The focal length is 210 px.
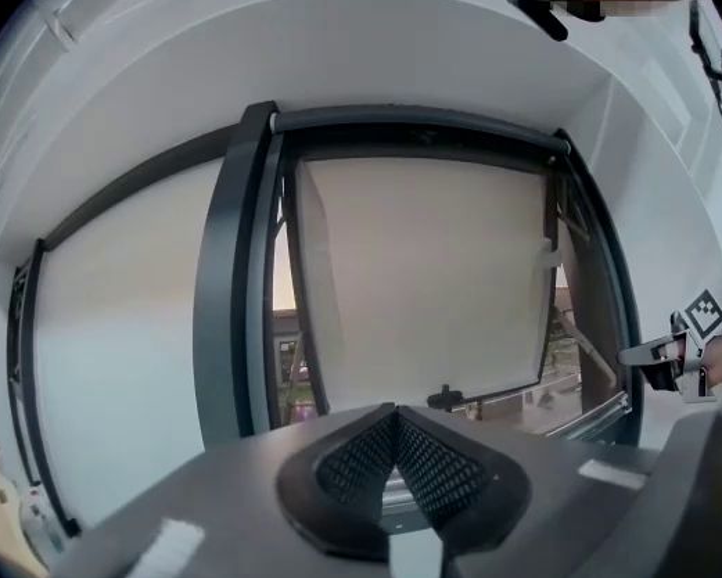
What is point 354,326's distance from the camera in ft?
1.943

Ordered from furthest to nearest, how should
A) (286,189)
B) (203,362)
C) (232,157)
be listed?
(286,189) → (232,157) → (203,362)

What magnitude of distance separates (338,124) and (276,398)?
574 millimetres

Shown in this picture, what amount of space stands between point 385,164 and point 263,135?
0.313 m

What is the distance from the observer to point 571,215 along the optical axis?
44.3cm

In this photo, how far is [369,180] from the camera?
54.2 cm

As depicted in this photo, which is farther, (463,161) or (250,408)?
(463,161)

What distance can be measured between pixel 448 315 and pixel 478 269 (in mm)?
168

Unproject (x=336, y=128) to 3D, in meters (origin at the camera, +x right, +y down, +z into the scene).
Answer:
(-0.068, -0.375, 0.433)

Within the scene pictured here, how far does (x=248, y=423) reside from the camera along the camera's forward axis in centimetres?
27.9

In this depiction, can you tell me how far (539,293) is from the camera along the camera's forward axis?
1.847 ft

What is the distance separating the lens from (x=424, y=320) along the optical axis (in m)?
0.587

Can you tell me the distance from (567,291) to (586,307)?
0.101 meters

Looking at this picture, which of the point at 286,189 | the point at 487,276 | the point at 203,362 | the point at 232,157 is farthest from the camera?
the point at 487,276

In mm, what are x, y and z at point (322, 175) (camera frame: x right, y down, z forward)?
(-110, -306, 539)

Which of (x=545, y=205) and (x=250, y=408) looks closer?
(x=250, y=408)

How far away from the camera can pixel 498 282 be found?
0.567 metres

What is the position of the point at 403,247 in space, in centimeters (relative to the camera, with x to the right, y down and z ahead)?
(11.6, -11.6, 56.3)

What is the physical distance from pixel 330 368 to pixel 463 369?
0.429m

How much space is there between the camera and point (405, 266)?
1.868ft

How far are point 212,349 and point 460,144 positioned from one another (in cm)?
70.4

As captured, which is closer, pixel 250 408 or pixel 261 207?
pixel 250 408

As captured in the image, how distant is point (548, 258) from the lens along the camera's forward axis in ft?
1.612
